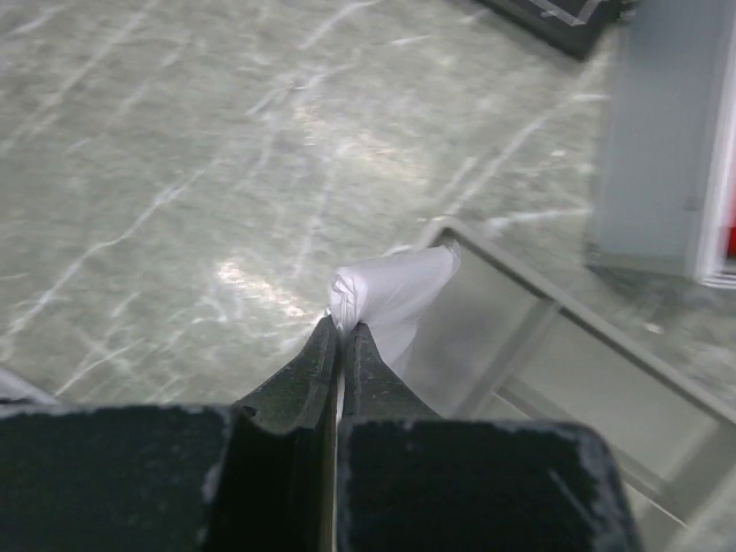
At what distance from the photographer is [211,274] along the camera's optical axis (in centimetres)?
31.2

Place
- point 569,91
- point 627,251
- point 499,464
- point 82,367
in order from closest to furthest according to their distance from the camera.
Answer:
point 499,464 → point 627,251 → point 569,91 → point 82,367

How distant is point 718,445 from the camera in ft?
0.942

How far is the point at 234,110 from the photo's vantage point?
0.301 meters

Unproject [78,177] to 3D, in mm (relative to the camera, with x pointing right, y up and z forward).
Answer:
(-204, 72, 315)

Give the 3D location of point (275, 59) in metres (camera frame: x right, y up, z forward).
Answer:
(-0.060, 0.145, 0.295)

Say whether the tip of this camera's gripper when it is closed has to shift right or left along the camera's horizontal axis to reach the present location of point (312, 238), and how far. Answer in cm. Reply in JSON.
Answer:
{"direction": "left", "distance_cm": 3.1}

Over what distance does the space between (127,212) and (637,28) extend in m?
0.338

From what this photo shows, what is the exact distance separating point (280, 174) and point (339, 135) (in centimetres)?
4.8

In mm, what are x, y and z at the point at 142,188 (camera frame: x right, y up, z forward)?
(-156, 63, 312)

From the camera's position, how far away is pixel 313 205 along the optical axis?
301 millimetres

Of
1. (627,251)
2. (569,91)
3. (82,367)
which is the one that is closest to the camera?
(627,251)

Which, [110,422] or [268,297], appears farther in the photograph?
[268,297]

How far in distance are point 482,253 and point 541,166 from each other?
2.61 inches

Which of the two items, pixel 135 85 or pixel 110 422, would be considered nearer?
pixel 110 422

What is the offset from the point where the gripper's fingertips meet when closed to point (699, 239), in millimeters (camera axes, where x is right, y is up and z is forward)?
(137, 33, 26)

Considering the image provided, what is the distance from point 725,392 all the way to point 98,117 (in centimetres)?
45.8

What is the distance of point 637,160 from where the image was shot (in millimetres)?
234

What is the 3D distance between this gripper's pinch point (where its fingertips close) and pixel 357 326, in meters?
0.012

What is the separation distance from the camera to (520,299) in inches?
11.57

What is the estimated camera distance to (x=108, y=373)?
327 mm

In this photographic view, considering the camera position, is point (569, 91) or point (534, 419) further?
point (534, 419)

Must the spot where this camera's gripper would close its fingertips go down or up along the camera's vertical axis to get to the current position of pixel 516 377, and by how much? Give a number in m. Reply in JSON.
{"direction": "down", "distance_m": 0.048}

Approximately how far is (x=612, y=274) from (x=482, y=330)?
0.295 ft

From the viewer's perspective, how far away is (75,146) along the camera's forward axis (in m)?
0.313

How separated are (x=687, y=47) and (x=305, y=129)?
20.8 centimetres

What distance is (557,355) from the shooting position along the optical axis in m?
0.295
